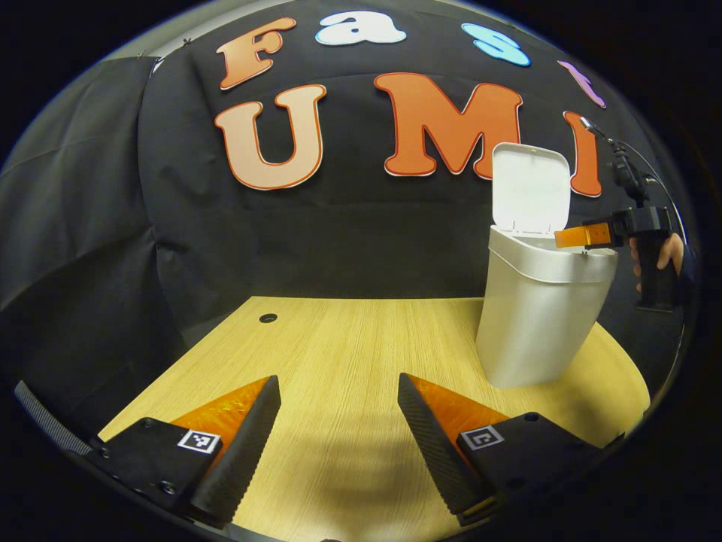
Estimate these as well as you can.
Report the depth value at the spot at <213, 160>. Approximately 0.486 meters.
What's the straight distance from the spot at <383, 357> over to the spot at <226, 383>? Approximately 0.340 meters.
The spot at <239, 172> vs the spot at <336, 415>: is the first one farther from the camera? Yes.
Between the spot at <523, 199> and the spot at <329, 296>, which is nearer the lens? The spot at <523, 199>.
